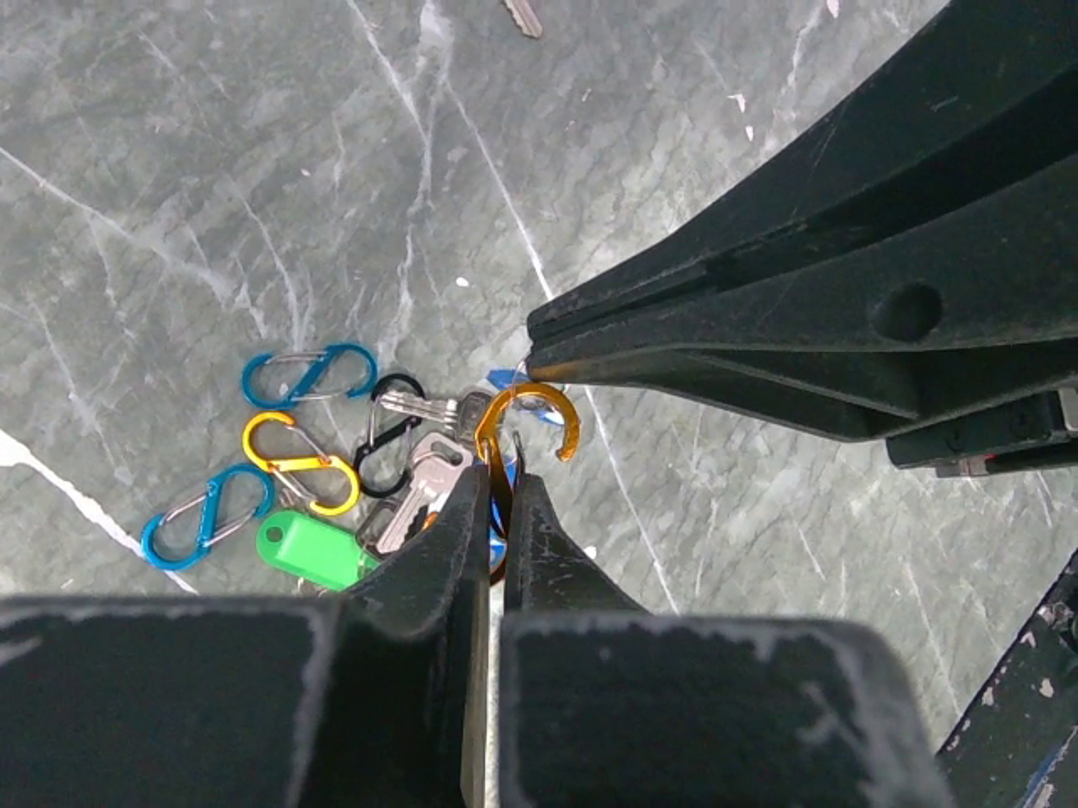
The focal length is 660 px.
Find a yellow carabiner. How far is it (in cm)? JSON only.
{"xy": [278, 467], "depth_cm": 25.5}
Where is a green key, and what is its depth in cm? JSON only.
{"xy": [300, 546], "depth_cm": 25.6}
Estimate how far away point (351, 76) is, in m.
0.268
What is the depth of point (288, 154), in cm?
26.1
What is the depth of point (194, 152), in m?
0.252
